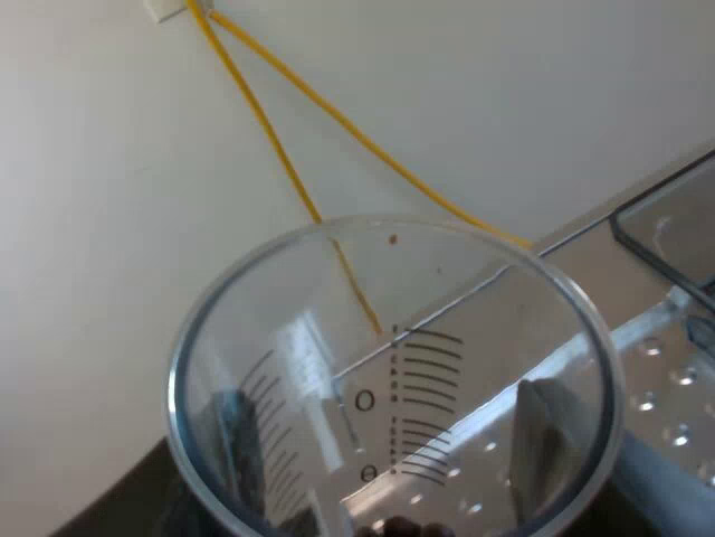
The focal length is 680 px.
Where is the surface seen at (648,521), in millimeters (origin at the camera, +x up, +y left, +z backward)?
(-25, -30, -72)

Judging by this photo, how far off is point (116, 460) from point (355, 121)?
2.156 feet

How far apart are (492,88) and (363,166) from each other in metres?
0.22

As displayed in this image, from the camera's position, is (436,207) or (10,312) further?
(436,207)

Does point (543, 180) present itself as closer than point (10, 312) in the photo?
No

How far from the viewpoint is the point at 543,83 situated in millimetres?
1010

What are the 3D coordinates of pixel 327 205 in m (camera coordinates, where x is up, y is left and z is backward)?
(0.117, 0.057, -0.989)

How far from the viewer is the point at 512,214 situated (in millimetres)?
1100

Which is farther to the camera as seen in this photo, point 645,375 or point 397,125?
point 397,125

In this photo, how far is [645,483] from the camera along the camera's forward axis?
8.0 centimetres

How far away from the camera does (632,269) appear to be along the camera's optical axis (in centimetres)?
28.9

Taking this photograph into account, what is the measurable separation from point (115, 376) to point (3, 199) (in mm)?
307

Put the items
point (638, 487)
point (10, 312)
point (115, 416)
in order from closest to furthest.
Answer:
point (638, 487), point (10, 312), point (115, 416)

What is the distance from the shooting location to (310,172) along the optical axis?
95.4 cm

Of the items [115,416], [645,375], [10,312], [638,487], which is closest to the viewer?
[638,487]

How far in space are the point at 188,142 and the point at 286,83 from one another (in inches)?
5.87

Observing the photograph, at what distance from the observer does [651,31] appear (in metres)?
1.02

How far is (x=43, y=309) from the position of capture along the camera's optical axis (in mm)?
924

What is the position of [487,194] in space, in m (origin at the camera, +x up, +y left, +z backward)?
(0.144, -0.190, -1.063)

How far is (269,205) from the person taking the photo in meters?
0.96

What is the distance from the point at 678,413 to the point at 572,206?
0.94 m

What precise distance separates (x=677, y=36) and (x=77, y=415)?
1075mm

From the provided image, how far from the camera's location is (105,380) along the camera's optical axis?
1012mm
